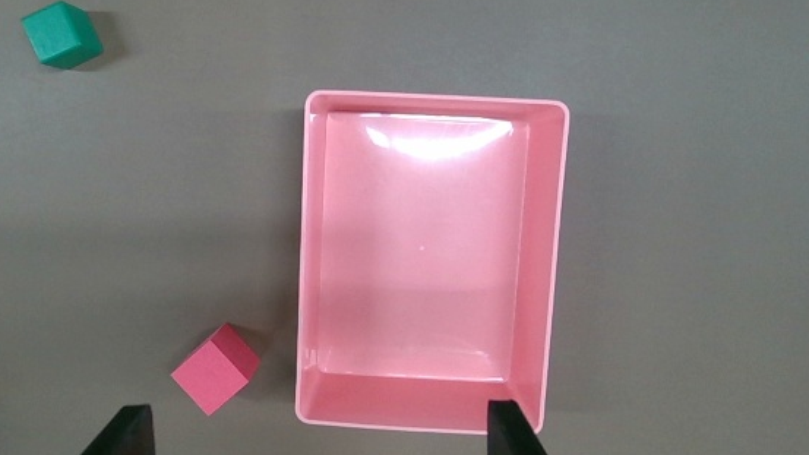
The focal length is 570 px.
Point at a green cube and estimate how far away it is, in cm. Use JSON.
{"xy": [60, 31], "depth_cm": 56.6}
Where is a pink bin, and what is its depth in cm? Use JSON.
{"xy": [432, 192], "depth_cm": 61.9}
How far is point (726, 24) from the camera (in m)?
0.588
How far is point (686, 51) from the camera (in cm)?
59.3
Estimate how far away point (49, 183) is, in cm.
63.9
